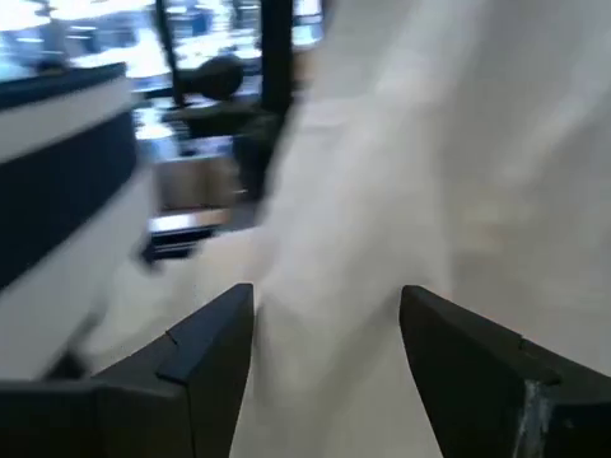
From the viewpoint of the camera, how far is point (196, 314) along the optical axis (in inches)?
3.28

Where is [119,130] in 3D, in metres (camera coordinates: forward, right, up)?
(0.357, -0.167, 0.088)

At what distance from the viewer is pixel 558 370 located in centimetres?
6.3

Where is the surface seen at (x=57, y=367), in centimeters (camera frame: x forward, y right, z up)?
(27.1, -17.2, -9.6)

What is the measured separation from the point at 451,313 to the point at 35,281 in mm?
254

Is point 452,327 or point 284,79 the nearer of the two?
point 452,327

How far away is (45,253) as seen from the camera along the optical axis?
0.254 meters

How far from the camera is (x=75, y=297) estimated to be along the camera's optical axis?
0.293m

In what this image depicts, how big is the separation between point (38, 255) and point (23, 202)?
0.118 ft

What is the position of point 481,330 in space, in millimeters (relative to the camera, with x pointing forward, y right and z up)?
(78, 32, -19)

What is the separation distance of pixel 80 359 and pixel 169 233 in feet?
1.070

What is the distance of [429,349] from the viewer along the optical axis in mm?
87

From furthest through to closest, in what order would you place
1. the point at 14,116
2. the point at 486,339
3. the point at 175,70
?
the point at 175,70 → the point at 14,116 → the point at 486,339

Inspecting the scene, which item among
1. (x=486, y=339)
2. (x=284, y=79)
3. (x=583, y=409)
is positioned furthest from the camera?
(x=284, y=79)

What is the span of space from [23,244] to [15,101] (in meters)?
0.082

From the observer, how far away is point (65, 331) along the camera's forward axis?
0.279 metres

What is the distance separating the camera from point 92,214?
313 mm

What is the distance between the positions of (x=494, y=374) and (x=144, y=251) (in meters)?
0.427

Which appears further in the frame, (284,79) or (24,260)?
(284,79)

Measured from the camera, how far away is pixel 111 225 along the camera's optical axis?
348 millimetres

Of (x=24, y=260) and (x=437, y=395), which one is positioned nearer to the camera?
(x=437, y=395)

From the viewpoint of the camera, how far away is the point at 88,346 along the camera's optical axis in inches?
11.99

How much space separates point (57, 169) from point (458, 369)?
0.897 feet
